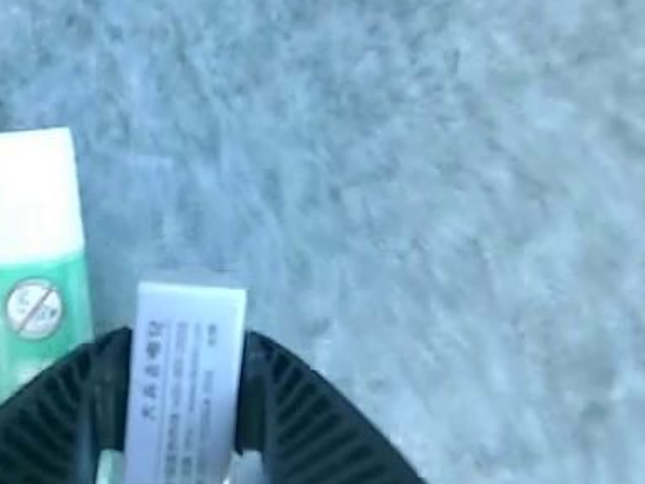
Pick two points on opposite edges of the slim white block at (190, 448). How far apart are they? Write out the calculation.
True span: about 1.7 cm
Edges: (124, 442), (234, 452)
Span in pixels = sqrt((234 - 124)^2 + (452 - 442)^2) = 110 px
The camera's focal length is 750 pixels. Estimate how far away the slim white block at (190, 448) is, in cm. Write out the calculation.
Distance from the camera = focal length * true span / span in pixels = 750 * 1.7 / 110 = 11.6 cm
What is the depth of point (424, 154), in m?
0.142
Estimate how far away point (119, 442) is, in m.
0.116
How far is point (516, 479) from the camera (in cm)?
15.2
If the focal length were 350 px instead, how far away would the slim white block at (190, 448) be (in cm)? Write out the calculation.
Distance from the camera = focal length * true span / span in pixels = 350 * 1.7 / 110 = 5.4 cm
